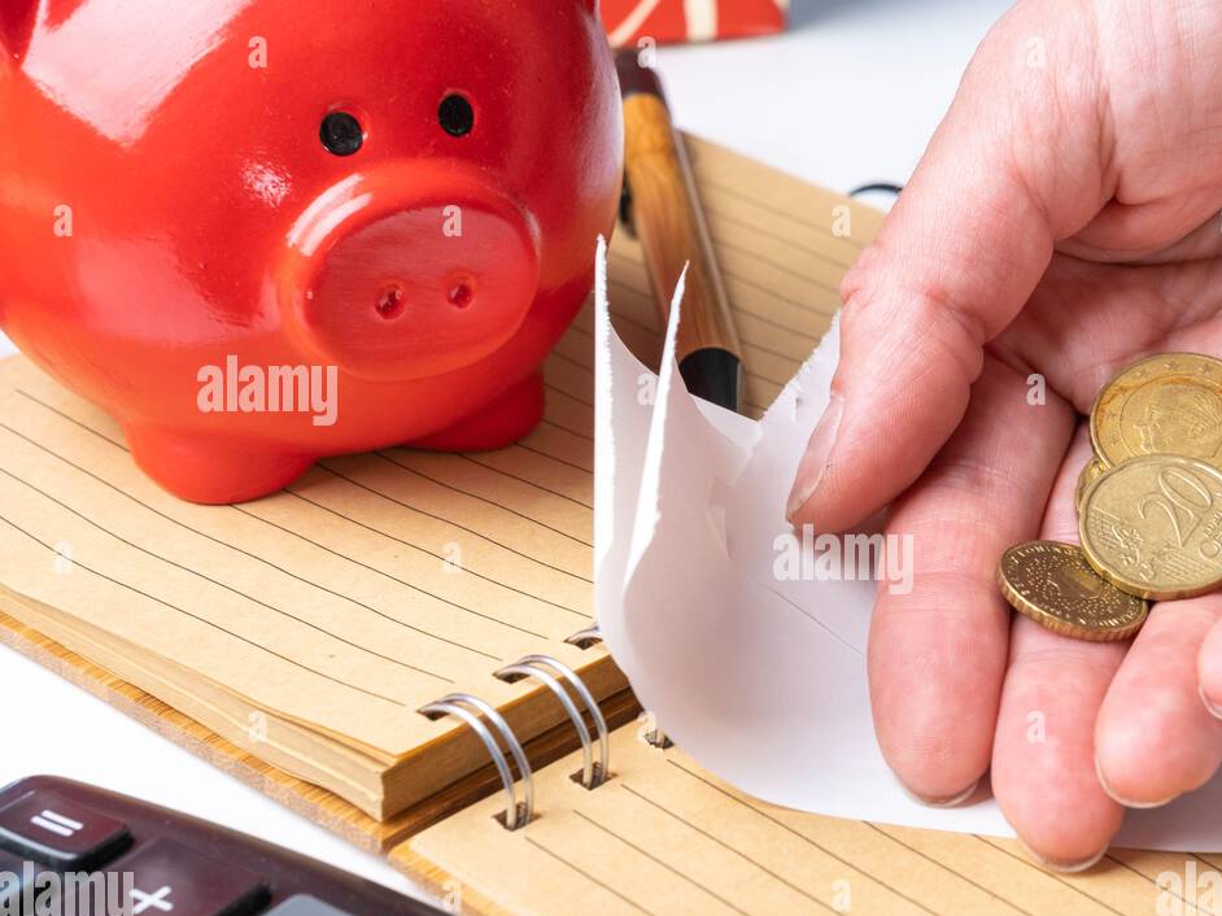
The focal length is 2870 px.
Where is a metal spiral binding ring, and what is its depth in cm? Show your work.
Pixel: (478, 724)
Edges: (455, 694), (532, 819)
Span in pixels = √((532 - 455)² + (819 - 694)²) = 147 px
Physical span ≈ 1.7 cm
Depth = focal length · physical span / span in pixels = 2870 · 1.7 / 147 = 33.2 cm
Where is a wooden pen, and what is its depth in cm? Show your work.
Pixel: (676, 239)
Edges: (625, 52), (724, 408)
Span in pixels = √((724 - 625)² + (408 - 52)²) = 370 px
Physical span ≈ 6.0 cm
Depth = focal length · physical span / span in pixels = 2870 · 6.0 / 370 = 46.5 cm
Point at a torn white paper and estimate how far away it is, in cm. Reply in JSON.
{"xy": [811, 635], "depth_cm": 36.1}
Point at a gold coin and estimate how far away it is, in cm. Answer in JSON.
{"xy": [1185, 414], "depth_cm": 38.8}
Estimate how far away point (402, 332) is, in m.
0.36
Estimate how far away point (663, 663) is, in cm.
33.8
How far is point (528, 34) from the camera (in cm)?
36.6
